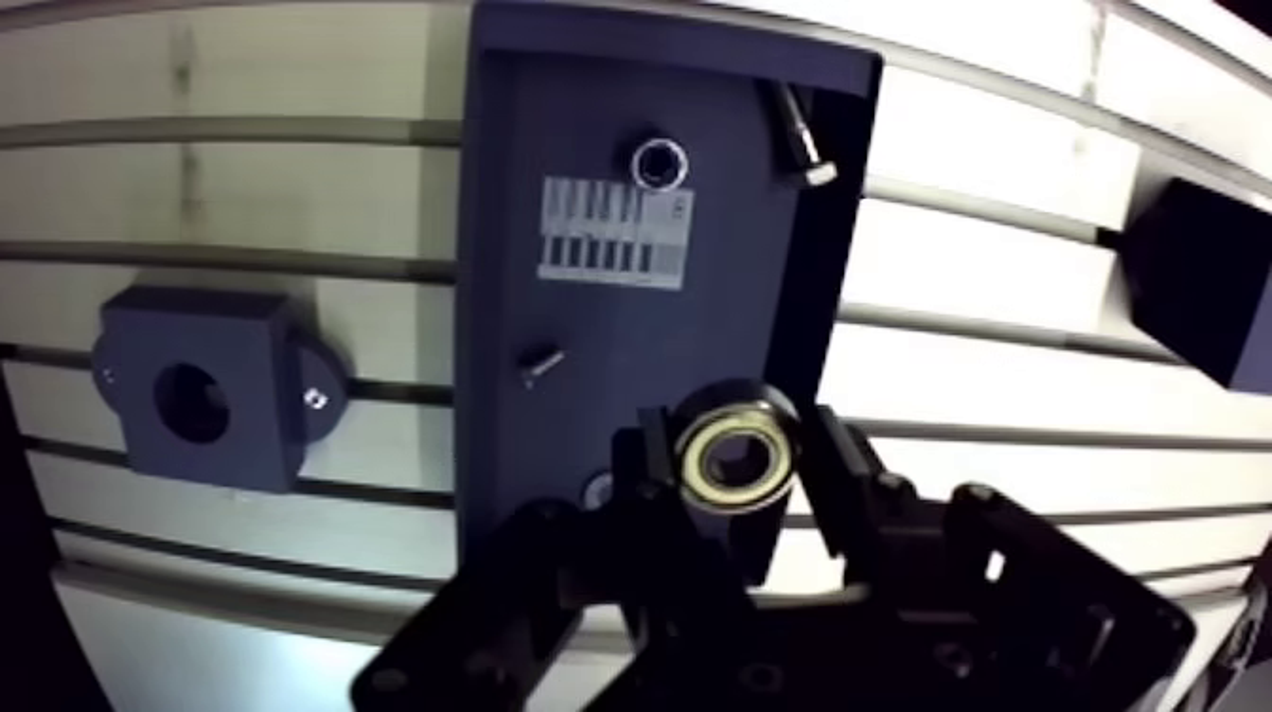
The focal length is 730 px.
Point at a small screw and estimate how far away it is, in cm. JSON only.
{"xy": [546, 364], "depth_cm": 25.8}
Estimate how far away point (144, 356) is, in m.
0.234
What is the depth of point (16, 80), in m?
0.204
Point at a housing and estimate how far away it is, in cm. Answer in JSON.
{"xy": [247, 370], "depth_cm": 23.9}
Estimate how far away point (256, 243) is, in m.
0.244
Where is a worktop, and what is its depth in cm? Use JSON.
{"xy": [983, 379], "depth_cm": 28.6}
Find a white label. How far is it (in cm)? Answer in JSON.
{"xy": [606, 230], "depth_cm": 24.4}
